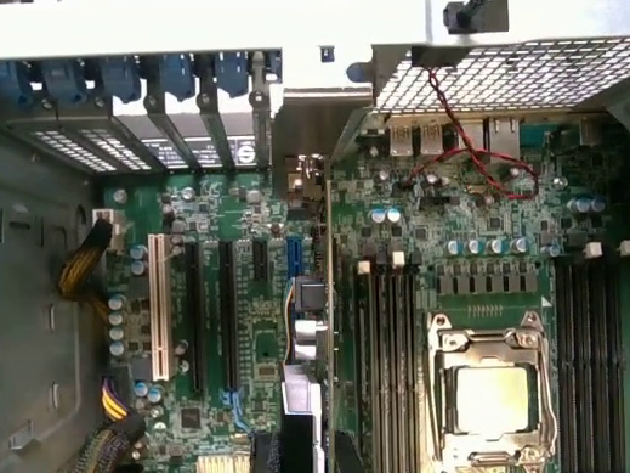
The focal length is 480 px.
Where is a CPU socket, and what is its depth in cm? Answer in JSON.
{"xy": [491, 403], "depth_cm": 28.5}
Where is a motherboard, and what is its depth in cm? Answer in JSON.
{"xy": [486, 371], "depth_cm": 28.5}
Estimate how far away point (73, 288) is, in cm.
23.0
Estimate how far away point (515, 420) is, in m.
0.285
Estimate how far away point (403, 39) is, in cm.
14.2
